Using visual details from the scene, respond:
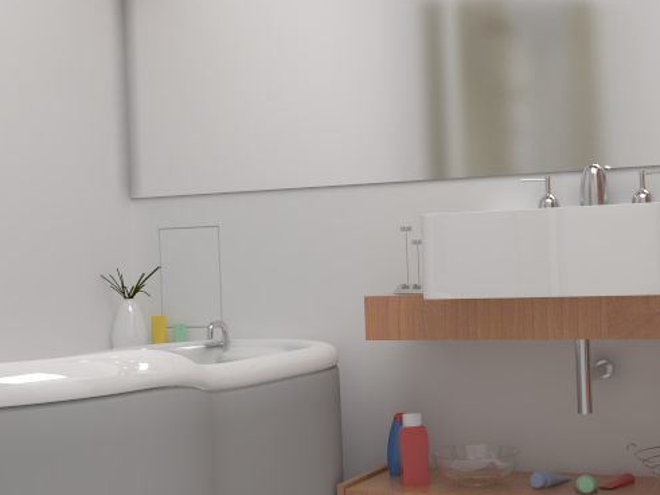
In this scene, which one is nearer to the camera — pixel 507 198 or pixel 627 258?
pixel 627 258

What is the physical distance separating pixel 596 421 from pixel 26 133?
1.90 m

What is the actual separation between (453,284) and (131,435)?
979mm

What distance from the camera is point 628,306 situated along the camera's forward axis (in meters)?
2.98

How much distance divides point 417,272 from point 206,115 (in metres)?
0.91

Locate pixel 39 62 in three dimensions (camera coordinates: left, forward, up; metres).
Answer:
(0.89, 3.72, 0.57)

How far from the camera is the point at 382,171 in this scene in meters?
3.67

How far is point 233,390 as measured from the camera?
2.98 meters

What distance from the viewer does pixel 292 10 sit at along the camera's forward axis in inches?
150

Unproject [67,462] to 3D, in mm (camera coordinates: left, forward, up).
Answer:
(487, 2264, -399)

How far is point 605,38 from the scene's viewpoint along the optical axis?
11.0 ft

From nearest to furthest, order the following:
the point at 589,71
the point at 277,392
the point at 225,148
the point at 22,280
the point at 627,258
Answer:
the point at 627,258 → the point at 277,392 → the point at 589,71 → the point at 22,280 → the point at 225,148

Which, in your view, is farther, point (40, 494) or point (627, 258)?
point (627, 258)

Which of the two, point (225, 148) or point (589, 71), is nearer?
point (589, 71)

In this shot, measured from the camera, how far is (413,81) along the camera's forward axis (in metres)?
3.62

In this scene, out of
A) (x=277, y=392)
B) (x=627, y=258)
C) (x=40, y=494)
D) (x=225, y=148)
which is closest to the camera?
(x=40, y=494)

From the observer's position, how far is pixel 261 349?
3754 mm

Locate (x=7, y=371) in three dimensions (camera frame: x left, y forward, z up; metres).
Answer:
(0.59, 2.24, -0.23)

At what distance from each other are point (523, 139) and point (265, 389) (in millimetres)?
1066

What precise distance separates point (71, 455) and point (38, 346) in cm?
146

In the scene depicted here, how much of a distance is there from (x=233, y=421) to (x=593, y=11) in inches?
60.4

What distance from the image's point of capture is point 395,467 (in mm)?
3504

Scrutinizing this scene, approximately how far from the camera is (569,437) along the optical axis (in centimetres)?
342
